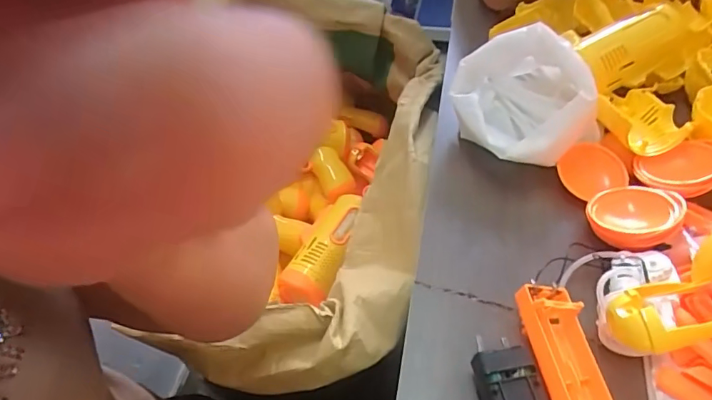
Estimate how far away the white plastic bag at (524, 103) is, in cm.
41.3
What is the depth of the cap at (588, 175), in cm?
38.7
